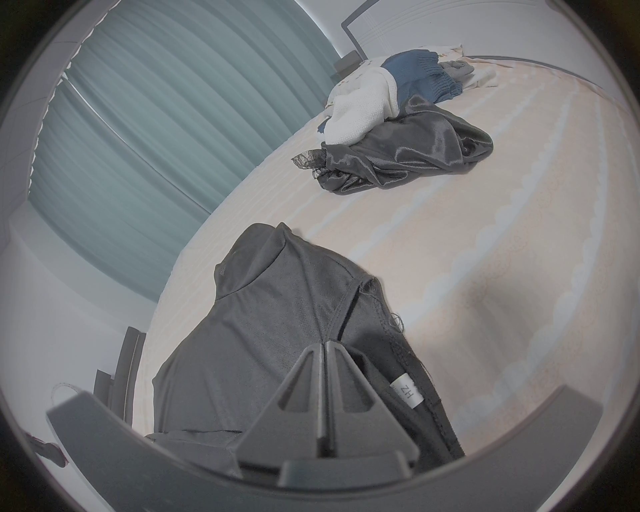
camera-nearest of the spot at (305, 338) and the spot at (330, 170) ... The spot at (305, 338).
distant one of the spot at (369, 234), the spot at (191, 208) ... The spot at (191, 208).
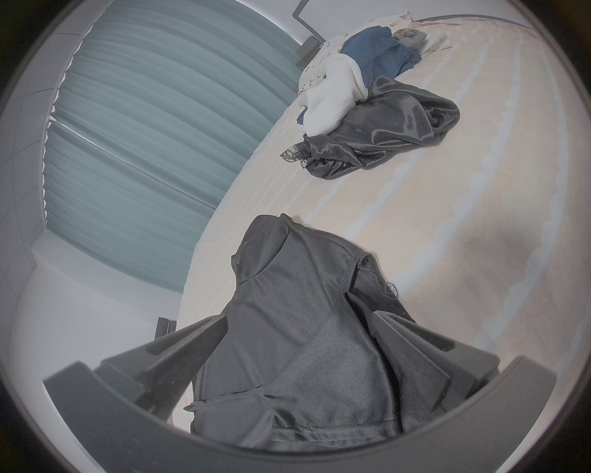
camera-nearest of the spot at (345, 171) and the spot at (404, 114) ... The spot at (404, 114).
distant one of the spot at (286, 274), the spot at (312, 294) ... The spot at (286, 274).
